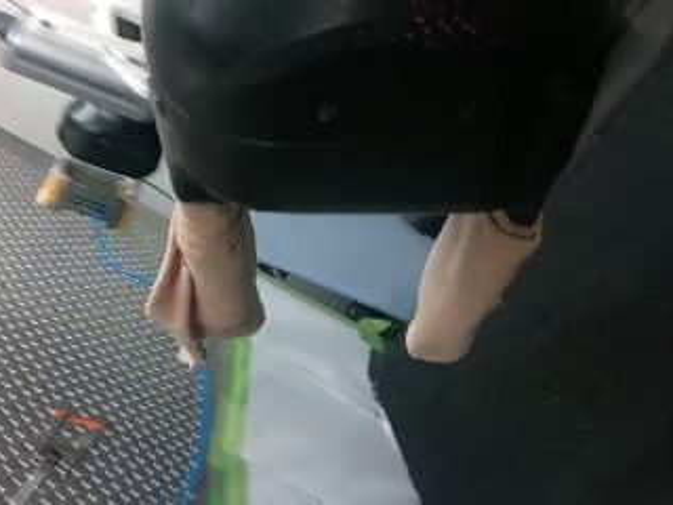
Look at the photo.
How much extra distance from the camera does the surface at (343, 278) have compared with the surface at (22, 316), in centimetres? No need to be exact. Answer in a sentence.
The surface at (343, 278) sits 53 cm further back.
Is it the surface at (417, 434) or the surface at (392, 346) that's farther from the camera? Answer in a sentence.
The surface at (392, 346) is more distant.
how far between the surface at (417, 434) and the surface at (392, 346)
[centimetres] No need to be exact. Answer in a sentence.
It comes to 24 cm.
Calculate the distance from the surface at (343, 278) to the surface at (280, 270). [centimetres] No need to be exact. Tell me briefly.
Close to 14 cm.
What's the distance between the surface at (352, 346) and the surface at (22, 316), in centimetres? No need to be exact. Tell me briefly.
~59 cm
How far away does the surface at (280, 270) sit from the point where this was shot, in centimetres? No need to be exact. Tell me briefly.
Looks like 113 cm.
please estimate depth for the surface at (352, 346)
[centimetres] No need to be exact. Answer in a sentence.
I'd estimate 114 cm.
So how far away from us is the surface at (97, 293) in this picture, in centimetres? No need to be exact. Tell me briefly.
Roughly 79 cm.
